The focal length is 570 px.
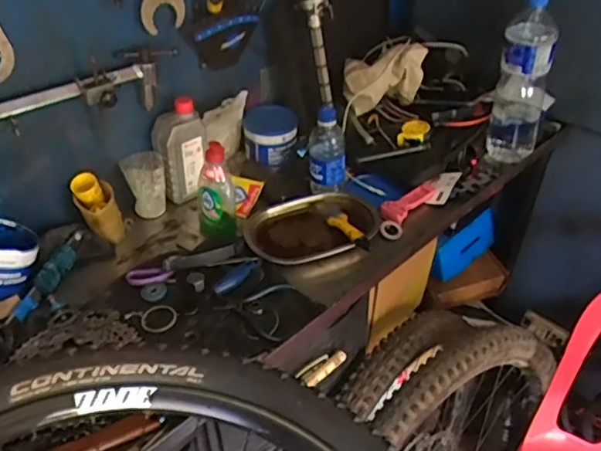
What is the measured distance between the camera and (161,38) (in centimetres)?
88.9

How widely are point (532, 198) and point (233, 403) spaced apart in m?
0.829

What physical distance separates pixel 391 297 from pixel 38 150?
77.6 centimetres

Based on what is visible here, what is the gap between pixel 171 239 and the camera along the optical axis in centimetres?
94.1

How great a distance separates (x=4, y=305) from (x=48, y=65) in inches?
13.21

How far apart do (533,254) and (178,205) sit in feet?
2.810

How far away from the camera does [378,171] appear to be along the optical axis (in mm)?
1046

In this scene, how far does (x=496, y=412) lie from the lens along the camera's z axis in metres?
1.306

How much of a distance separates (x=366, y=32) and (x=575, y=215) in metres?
0.590

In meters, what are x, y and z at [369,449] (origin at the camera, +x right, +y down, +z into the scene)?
(0.075, 0.243, 0.615)

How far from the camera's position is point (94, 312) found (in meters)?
0.802

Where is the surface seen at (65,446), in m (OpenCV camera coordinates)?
(-0.261, 0.246, 0.631)

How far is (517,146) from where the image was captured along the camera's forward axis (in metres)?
1.140

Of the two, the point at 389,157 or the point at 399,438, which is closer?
the point at 399,438

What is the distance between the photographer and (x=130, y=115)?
3.017ft

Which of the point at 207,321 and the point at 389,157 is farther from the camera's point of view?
the point at 389,157

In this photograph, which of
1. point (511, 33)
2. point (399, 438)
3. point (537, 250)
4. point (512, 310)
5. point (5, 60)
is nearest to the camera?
point (5, 60)

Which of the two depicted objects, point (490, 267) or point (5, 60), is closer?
point (5, 60)

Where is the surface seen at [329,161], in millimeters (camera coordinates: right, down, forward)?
(50, -112, 992)

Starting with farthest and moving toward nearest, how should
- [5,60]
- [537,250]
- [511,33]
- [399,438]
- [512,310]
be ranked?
[512,310], [537,250], [511,33], [399,438], [5,60]

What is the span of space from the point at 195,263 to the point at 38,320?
233mm

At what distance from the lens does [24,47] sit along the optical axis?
29.85 inches

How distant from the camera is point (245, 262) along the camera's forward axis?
87.9 cm
